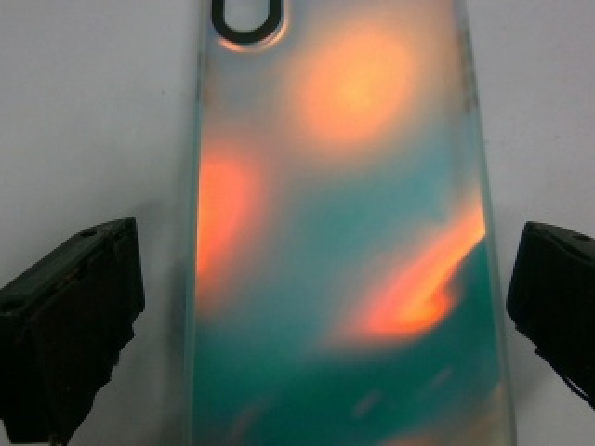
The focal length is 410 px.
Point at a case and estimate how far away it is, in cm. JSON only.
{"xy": [341, 244], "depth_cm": 9.9}
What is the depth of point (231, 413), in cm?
8.5
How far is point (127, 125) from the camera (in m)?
0.11
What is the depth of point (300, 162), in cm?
10.8
